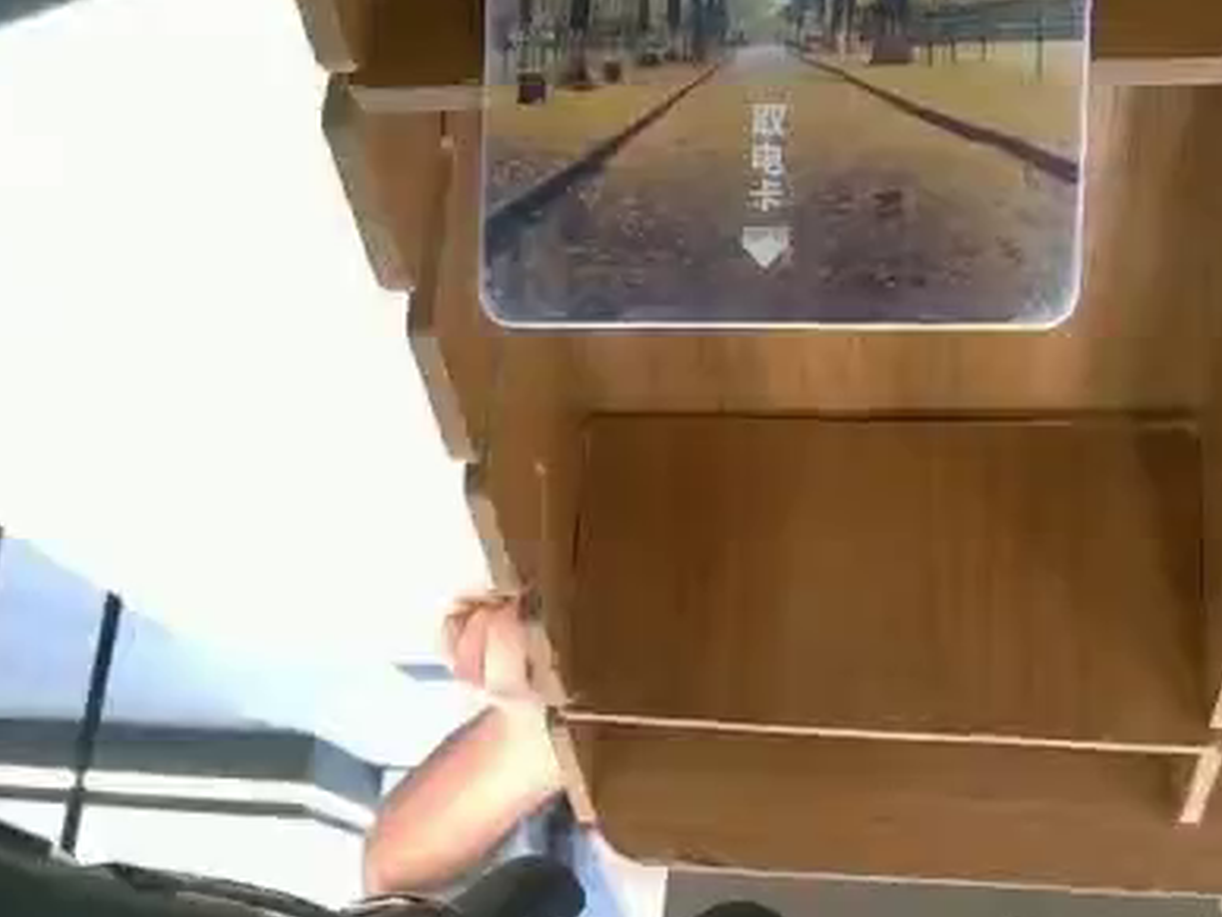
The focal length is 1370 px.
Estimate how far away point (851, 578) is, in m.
0.224
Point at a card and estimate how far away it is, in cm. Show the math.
Position in the image: (788, 64)
Edges: (486, 105), (1084, 105)
Apparent size = 1084 - 486 = 598 px
True size: about 6.2 cm
Distance from the camera = focal length * true size / apparent size = 1370 * 6.2 / 598 = 14.2 cm
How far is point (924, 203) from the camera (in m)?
0.138
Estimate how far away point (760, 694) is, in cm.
22.0
